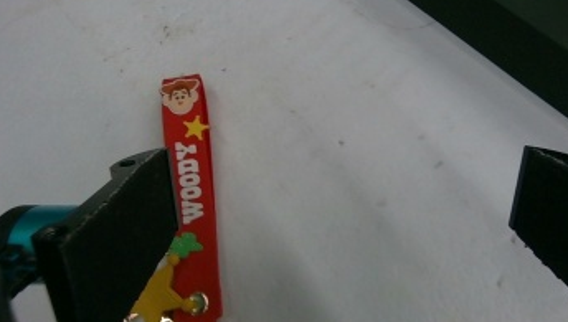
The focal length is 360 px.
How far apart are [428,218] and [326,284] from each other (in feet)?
0.165

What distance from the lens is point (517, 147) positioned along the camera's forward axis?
15.8 centimetres

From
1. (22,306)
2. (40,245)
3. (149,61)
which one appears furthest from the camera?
(149,61)

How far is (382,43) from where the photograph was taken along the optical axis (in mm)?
182

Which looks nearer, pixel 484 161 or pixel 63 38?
pixel 484 161

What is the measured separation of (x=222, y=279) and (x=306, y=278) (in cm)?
3.2

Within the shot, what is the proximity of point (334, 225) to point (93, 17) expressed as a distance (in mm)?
165

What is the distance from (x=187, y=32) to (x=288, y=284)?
0.134m

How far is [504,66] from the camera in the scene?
17.3 cm

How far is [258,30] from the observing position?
7.35 inches

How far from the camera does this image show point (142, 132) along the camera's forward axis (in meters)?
0.165

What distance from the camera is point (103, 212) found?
0.068m

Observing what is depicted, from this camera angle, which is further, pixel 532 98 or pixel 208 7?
pixel 208 7

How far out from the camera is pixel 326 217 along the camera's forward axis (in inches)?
5.83

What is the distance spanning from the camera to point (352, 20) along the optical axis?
0.188 metres

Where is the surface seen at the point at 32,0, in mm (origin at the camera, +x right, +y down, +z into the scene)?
(-135, -87, 197)

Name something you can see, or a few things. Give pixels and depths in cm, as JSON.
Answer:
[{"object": "red Woody keychain", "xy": [189, 189], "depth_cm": 14.6}]

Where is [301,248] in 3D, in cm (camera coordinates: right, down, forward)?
(0.7, 3.5, 14.4)
